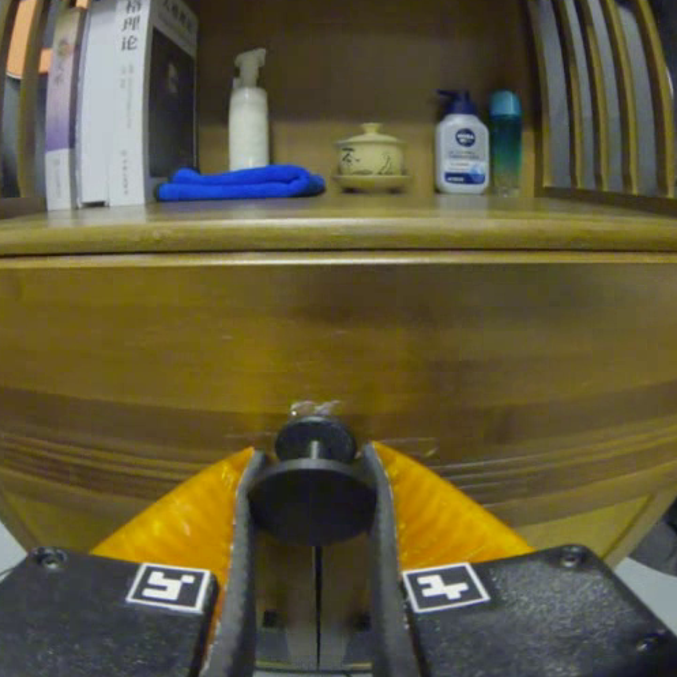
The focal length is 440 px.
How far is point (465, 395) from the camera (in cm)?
13.7
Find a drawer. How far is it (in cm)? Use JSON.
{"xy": [323, 356], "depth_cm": 13.4}
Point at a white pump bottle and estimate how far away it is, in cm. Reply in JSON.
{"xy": [459, 145], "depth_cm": 44.6}
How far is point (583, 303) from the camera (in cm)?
12.8
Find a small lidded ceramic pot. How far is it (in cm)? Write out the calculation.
Location: (371, 155)
Edges: (337, 158), (405, 158)
Size in the image = 405 - 337 = 68 px
Real size ≈ 6.9 cm
Depth = focal length * real size / size in the image = 440 * 6.9 / 68 = 44.6 cm
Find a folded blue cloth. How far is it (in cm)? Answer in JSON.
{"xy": [241, 183], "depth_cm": 36.2}
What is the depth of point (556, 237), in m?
0.133
